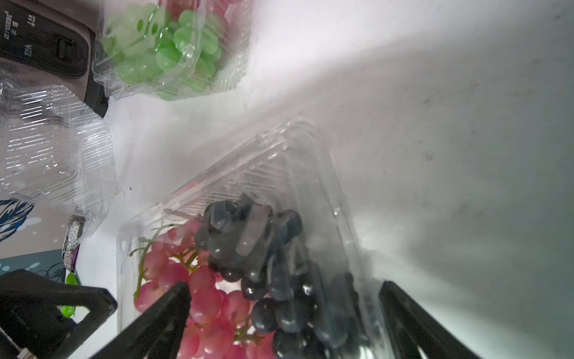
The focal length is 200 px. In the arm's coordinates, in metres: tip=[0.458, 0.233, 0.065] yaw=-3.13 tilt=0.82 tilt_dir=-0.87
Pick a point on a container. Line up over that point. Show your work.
Container: at (320, 317)
Where the gripper would land: (299, 284)
Error right in the picture ≈ 0.008 m
Error up in the picture ≈ -0.015 m
Picture right, in the arm's axes = (cos(yaw), sin(yaw)) = (cos(-3.13), sin(-3.13)) = (-1.000, -0.012)
Picture up, in the arm's axes = (-sin(yaw), cos(yaw)) = (0.012, -1.000)
Move = error right · picture right + error up · picture up = 0.008 · (-1.000, -0.012) + (-0.015) · (0.012, -1.000) = (-0.008, 0.015) m
New position = tip + move = (0.458, 0.233) + (-0.008, 0.015) = (0.450, 0.248) m
Length of the move = √((-0.008)² + 0.015²) = 0.017 m
Already lined up (within 0.02 m)? 0.017 < 0.02, so yes
